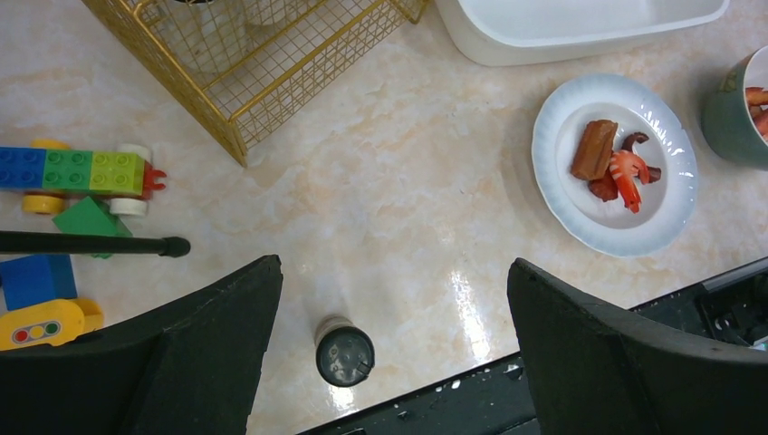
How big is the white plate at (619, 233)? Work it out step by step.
Real size ≈ 20.5 cm
Edge pixels: (572, 80), (656, 249)
Apparent size = sqrt((656 - 572)^2 + (249 - 80)^2) = 189 px
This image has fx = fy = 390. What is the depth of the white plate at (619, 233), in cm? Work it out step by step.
Distance = focal length * real size / apparent size = 390 * 20.5 / 189 = 42.3 cm
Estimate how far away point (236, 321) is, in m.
0.109
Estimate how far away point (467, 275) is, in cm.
41.0
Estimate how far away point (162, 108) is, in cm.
37.2
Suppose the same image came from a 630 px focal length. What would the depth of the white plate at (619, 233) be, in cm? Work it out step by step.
Distance = focal length * real size / apparent size = 630 * 20.5 / 189 = 68.3 cm
